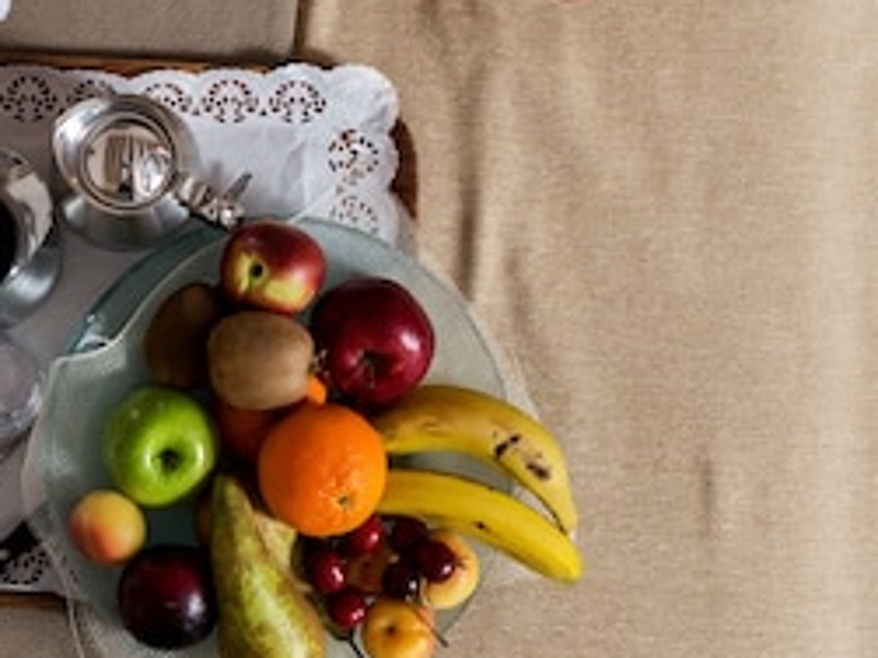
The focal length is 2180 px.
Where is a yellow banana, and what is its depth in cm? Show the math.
Position in the image: (484, 439)
Endpoints: (397, 404), (571, 481)
Apparent span = √((571 - 397)² + (481 - 404)²) = 190 px
True span ≈ 12.6 cm
Distance from the camera = focal length · true span / apparent span = 2180 · 12.6 / 190 = 144.6 cm
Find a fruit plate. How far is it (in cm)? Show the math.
Position in the image: (127, 369)
Endpoints: (47, 533), (411, 257)
Apparent span = √((411 - 47)² + (533 - 257)²) = 457 px
True span ≈ 30.7 cm
Distance from the camera = focal length · true span / apparent span = 2180 · 30.7 / 457 = 146.4 cm
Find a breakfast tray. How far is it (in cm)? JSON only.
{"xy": [15, 110], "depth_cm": 156.9}
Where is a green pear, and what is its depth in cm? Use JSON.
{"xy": [260, 603], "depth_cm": 137.7}
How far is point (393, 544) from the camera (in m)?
1.43
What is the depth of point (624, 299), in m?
1.55
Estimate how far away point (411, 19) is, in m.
1.60
